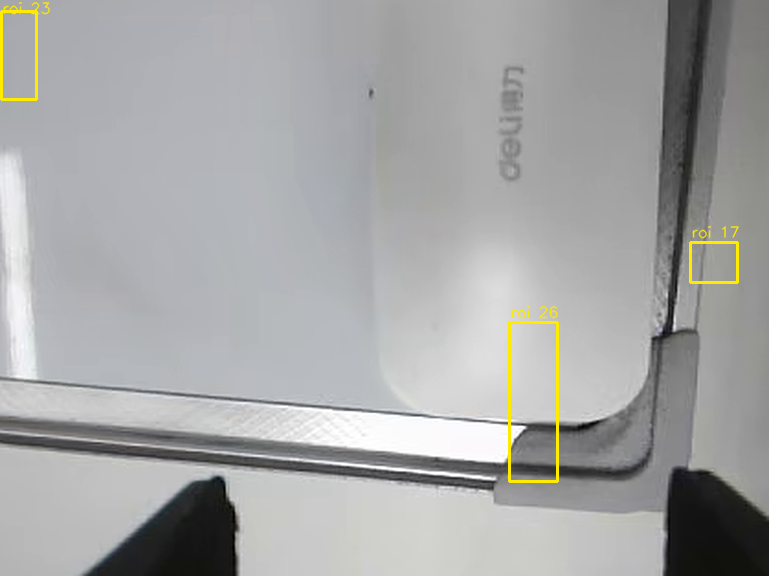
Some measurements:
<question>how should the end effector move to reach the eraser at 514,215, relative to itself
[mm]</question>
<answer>right by 17 mm, up by 20 mm, forward by 85 mm</answer>
